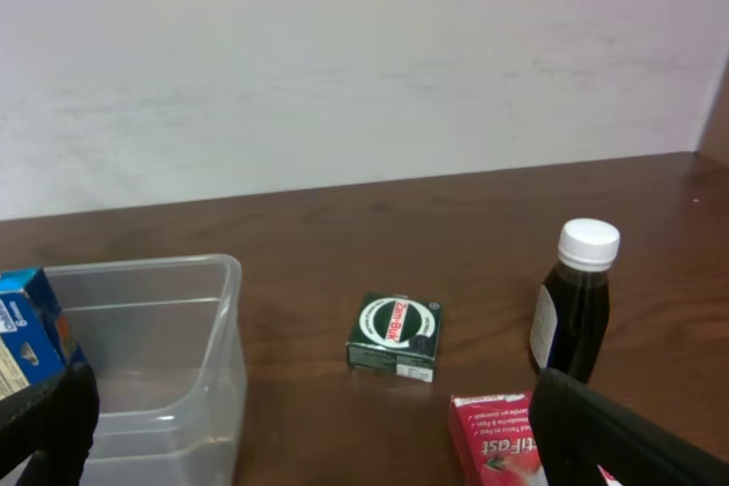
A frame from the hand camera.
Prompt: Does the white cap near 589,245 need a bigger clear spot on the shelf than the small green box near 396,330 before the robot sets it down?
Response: no

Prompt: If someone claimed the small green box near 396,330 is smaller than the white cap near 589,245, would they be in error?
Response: yes

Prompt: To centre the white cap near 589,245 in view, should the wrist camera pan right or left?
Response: right

